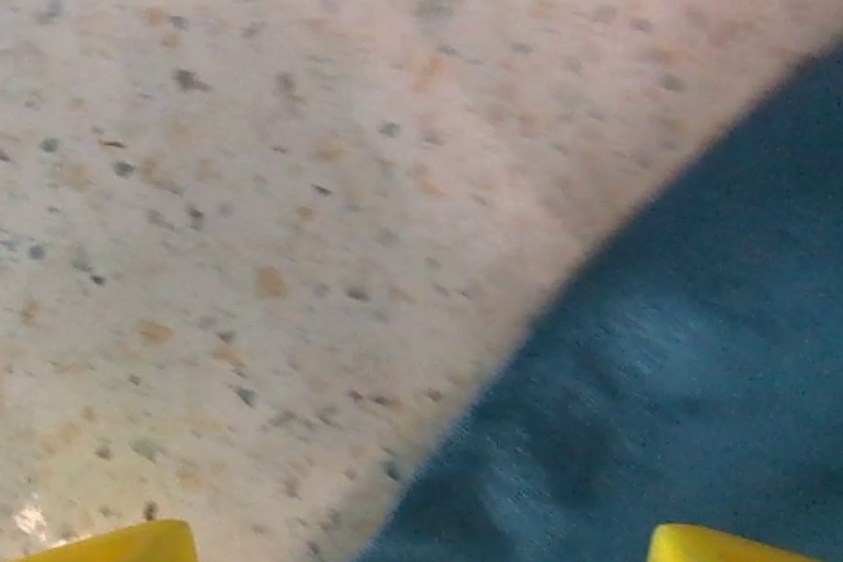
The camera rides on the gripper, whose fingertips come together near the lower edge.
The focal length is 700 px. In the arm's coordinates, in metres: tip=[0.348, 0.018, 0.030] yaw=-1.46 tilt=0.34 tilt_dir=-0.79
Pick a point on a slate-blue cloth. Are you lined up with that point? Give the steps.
Slate-blue cloth: at (759, 367)
Going straight down, the gripper lands at: (388, 486)
Error right in the picture ≈ 0.062 m
Error up in the picture ≈ 0.016 m
Picture right, in the arm's axes = (cos(yaw), sin(yaw)) = (cos(-1.46), sin(-1.46)) = (0.111, -0.994)
Picture up, in the arm's axes = (-sin(yaw), cos(yaw)) = (0.994, 0.111)
Move = error right · picture right + error up · picture up = 0.062 · (0.111, -0.994) + 0.016 · (0.994, 0.111) = (0.023, -0.060) m
New position = tip + move = (0.348, 0.018) + (0.023, -0.060) = (0.371, -0.042) m
Length of the move = √(0.023² + (-0.060)²) = 0.064 m
Lined up (within 0.02 m)? 0.064 ≥ 0.02, so no
